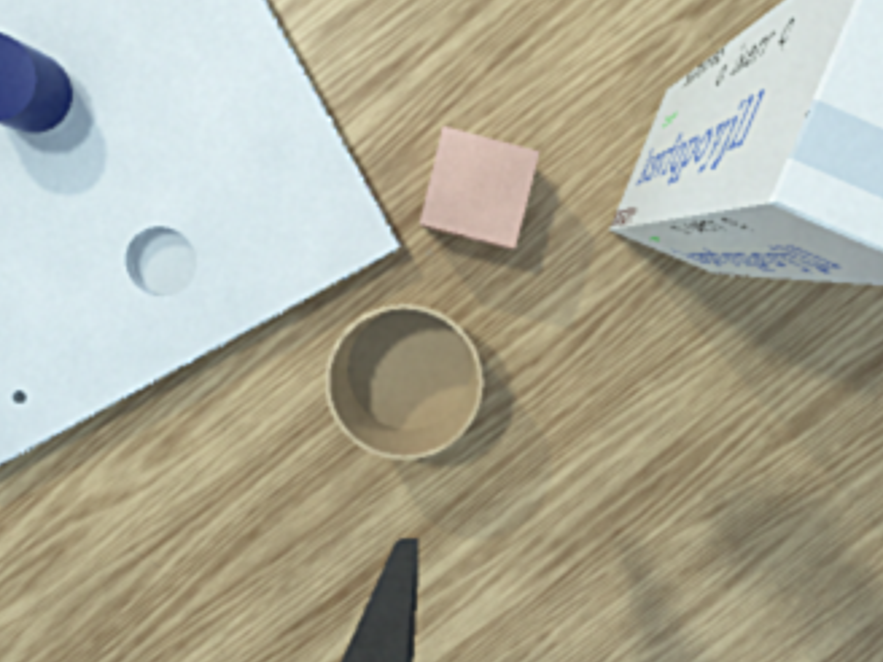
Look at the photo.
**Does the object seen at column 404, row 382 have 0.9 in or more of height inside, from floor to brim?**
yes

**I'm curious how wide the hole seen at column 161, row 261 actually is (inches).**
1.0

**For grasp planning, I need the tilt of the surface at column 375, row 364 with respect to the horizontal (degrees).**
0

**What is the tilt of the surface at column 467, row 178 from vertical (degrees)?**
90

